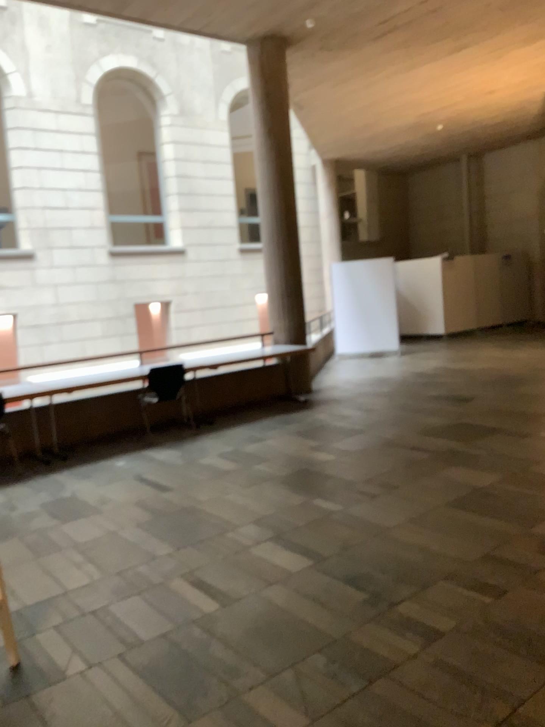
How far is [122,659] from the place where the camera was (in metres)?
2.59

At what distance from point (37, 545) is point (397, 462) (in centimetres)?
274

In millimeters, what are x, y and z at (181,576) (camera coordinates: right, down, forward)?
(-498, 1164, 3320)

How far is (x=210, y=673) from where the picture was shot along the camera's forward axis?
2.43 m

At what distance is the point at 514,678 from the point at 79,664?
1.73 meters

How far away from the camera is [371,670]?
2.36m

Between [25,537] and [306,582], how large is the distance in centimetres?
204

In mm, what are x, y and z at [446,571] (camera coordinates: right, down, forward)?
(876, 1066, 3121)

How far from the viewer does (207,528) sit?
3.97 meters

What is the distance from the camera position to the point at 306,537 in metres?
3.70

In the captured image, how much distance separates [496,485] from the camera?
427 centimetres

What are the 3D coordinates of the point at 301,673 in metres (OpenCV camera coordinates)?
(0.11, 1.21, 2.38)

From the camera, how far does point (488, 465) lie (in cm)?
468

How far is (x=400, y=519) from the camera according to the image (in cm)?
383

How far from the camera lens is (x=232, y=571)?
333 cm
